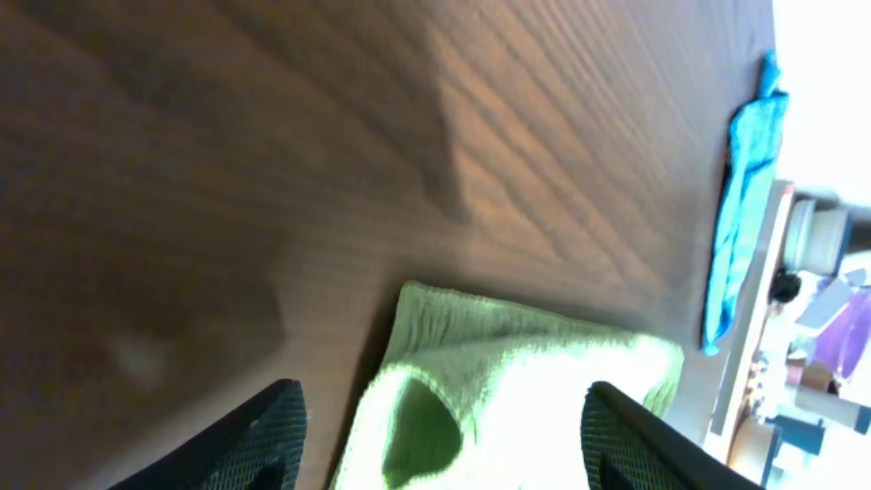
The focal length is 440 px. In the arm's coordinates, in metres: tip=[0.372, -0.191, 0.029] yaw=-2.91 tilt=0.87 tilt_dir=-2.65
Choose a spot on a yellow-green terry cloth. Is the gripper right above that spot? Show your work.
Yellow-green terry cloth: pixel (467, 419)
Going straight down, the gripper lands at: (324, 344)
Offset right in the picture ~ 0.017 m
Offset up in the picture ~ -0.015 m
Picture right, in the arm's axes = (cos(yaw), sin(yaw)) = (cos(-2.91), sin(-2.91)) = (-0.973, -0.230)
Picture up, in the arm's axes = (-sin(yaw), cos(yaw)) = (0.230, -0.973)
Move = offset right * picture right + offset up * picture up = 0.017 * (-0.973, -0.230) + (-0.015) * (0.230, -0.973) = (-0.020, 0.011) m
New position = tip + move = (0.372, -0.191) + (-0.020, 0.011) = (0.352, -0.180) m
Length of the move = sqrt((-0.020)**2 + 0.011**2) = 0.023 m
Lined up (within 0.02 m)? 0.023 >= 0.02, so no
